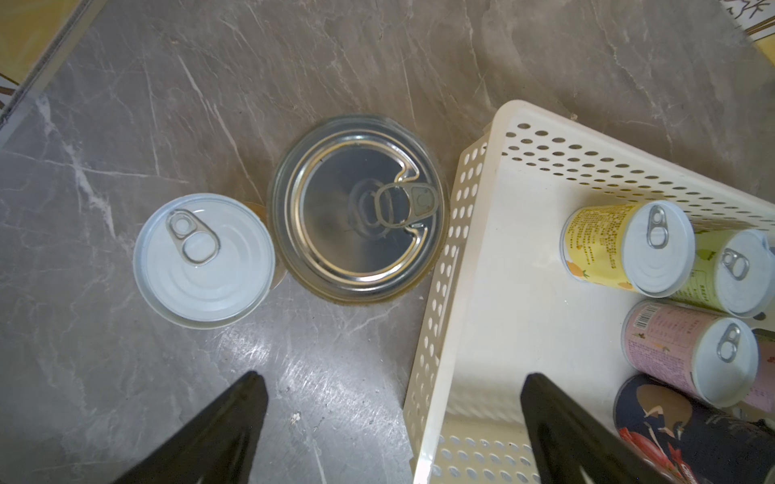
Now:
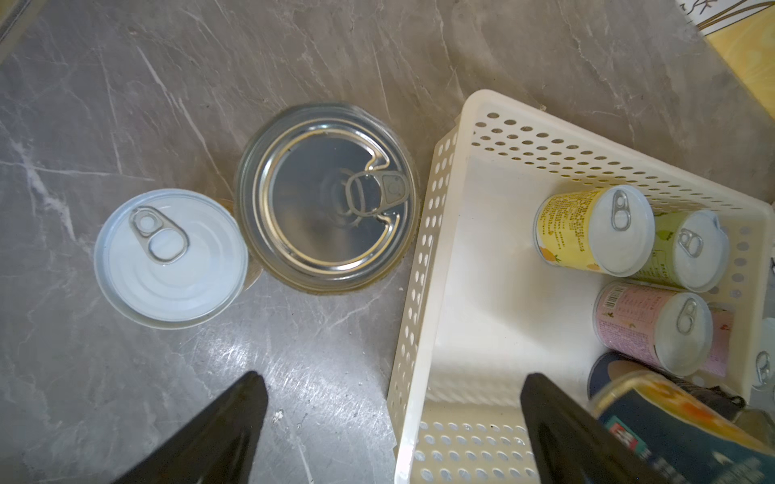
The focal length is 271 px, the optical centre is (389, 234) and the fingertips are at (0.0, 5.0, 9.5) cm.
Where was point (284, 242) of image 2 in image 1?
[312, 251]
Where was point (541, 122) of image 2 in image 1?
[575, 133]
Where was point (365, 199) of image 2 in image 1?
[394, 211]
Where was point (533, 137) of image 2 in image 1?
[565, 149]
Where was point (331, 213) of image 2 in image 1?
[360, 224]
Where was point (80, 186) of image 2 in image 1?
[122, 186]
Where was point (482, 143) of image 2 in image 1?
[510, 153]
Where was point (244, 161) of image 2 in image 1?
[277, 170]
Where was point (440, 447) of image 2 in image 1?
[457, 462]
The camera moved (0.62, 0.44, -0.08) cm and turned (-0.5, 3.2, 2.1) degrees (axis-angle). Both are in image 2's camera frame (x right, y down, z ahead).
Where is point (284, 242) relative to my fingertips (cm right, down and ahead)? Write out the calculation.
In image 1: (312, 251)
Lens distortion: small
Corrected for the turn = (312, 251) rotated by (0.5, -3.2, -2.1) degrees = (296, 252)
Parallax in x = 296 - 284 = 12 px
Pixels from centre = 296 - 389 = -93 px
Depth = (focal length × move right - pixels from centre × move ahead) / parallax = (271 × 0.62 - (-93) × (-0.08)) / 12 = (168.02 - 7.44) / 12 = 160.58 / 12 = 13.4 cm
Right of the camera = (x - centre x) × depth / focal length = (284 - 389) × 13.4 / 271 = -5.2 cm
Down from the camera = (y - centre y) × depth / focal length = (242 - 234) × 13.4 / 271 = 0.4 cm
From the fingertips = (right, down, depth) - fingertips = (-5.2, 0.4, 13.4) - (0.0, 5.0, 9.5) = (-5.2, -4.6, 3.9) cm
If I closed now, would that point be between the fingertips? no
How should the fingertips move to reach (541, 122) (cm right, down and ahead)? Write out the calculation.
In image 1: (575, 133)
Lens distortion: small
Corrected for the turn = (575, 133) rotated by (0.5, -3.2, -2.1) degrees = (550, 128)
Parallax in x = 550 - 541 = 9 px, too small to triangulate
Depth by eye ≈ 19.1 cm
Right of the camera ≈ 10.7 cm
Down from the camera ≈ -7.5 cm
From the fingertips = (right, down, depth) - fingertips = (10.7, -7.5, 19.1) - (0.0, 5.0, 9.5) = (10.7, -12.5, 9.6) cm
If I closed now, would that point be between the fingertips? no
